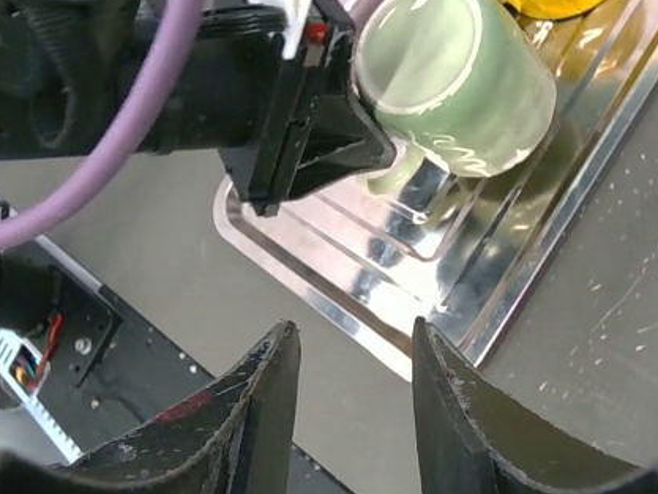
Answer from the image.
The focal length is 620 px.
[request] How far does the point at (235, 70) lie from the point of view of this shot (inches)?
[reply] 9.7 inches
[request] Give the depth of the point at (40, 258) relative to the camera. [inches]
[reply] 23.8 inches
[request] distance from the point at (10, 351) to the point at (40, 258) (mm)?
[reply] 93 millimeters
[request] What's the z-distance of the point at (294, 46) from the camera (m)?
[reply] 0.232 meters
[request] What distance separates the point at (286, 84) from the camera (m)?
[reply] 0.242 meters
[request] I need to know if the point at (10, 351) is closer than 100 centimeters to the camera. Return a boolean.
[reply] True
